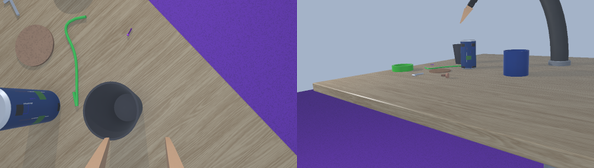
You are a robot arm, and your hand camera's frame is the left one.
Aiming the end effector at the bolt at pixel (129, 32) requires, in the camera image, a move up.
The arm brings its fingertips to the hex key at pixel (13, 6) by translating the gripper 29.3 centimeters to the left, 7.1 centimeters up and 33.4 centimeters forward.
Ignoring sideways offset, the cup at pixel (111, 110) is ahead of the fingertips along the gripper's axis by 17.3 centimeters.
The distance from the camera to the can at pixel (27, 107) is 29.1 centimeters.
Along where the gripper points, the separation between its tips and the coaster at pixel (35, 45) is 27.9 centimeters.
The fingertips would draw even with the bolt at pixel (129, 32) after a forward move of 26.1 centimeters.
